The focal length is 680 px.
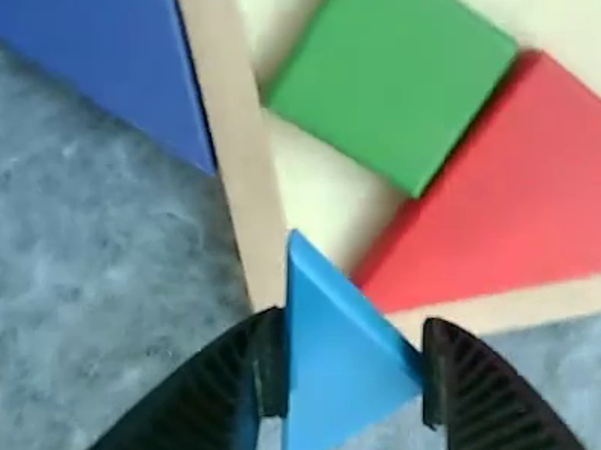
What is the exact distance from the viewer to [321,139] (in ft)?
0.432

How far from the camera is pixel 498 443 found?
0.090 m

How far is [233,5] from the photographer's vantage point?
124 millimetres

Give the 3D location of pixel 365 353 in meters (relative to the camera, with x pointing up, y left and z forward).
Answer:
(-0.021, -0.011, 0.111)

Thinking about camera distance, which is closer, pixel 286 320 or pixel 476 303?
pixel 286 320

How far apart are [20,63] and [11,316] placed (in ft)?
0.174

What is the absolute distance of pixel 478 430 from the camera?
0.302 feet

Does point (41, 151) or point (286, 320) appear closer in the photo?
point (286, 320)

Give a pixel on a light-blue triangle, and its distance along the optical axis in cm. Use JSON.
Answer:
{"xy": [323, 374], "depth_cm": 11.4}

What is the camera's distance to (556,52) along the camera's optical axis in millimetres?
136

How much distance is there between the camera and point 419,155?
0.133 m

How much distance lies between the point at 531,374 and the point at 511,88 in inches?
2.87

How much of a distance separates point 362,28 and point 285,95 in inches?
0.74

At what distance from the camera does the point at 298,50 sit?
126 mm

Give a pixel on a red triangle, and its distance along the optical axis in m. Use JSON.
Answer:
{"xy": [545, 196], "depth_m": 0.139}

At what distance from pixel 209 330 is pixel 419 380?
0.193 ft

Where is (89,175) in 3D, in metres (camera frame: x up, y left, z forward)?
(0.010, 0.042, 0.142)

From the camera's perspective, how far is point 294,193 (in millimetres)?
144

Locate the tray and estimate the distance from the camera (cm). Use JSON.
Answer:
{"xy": [207, 6], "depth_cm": 12.4}

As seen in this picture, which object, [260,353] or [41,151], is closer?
[260,353]
